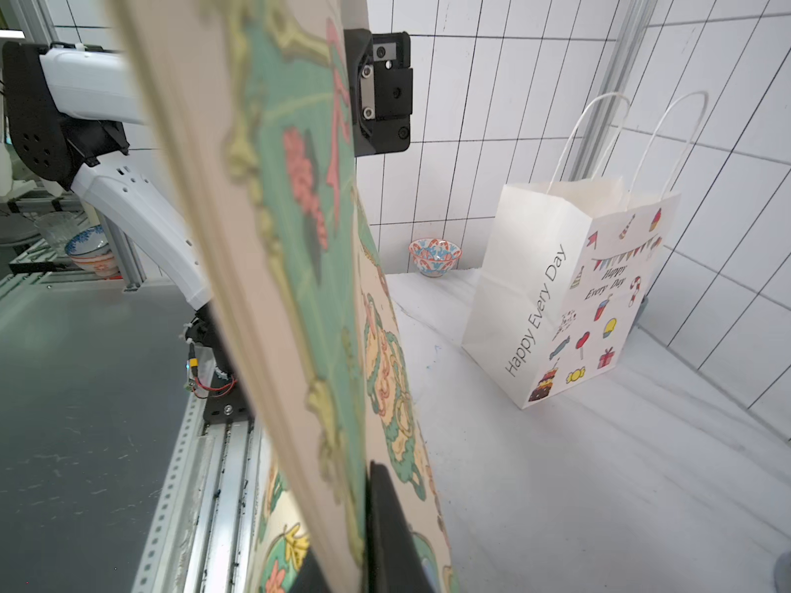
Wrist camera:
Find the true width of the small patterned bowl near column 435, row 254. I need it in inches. ~4.5 inches.
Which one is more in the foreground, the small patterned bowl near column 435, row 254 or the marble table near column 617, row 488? The marble table.
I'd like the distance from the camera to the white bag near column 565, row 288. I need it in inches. ~15.2 inches.
